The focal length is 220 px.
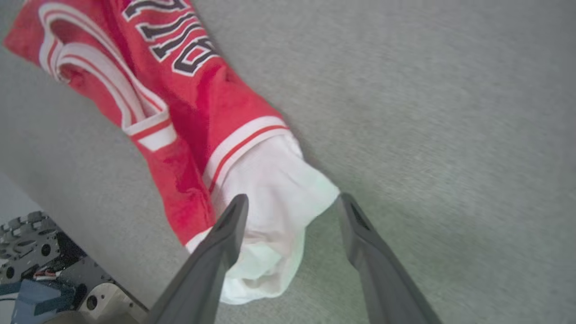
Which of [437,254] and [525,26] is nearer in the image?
[437,254]

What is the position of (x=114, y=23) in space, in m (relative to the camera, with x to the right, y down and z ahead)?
(-0.137, -0.109, 0.168)

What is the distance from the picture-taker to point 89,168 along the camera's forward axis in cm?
19.6

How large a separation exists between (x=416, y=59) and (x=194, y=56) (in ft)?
0.553

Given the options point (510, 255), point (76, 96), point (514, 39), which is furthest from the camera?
point (76, 96)

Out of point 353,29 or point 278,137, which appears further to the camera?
point 353,29

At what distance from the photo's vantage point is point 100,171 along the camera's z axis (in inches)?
7.59

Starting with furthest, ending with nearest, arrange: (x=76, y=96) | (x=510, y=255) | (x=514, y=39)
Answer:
(x=76, y=96) > (x=514, y=39) > (x=510, y=255)

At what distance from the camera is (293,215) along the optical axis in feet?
0.435

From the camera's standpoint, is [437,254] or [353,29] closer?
[437,254]

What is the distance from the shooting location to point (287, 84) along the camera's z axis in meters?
0.174

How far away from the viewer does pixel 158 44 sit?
0.569 feet

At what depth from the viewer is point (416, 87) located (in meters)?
0.160

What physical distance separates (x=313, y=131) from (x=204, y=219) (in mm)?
96

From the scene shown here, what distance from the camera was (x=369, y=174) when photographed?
15.5cm

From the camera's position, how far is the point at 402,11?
0.577ft

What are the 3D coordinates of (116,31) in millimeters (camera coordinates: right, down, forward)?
(-136, -103, 169)

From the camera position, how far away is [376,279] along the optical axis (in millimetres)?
66

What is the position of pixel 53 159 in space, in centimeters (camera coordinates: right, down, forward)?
(-22.9, -0.3, 20.6)

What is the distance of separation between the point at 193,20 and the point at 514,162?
0.261 meters

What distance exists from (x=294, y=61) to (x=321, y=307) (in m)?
0.180

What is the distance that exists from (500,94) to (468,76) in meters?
0.025

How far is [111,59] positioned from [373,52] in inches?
7.49
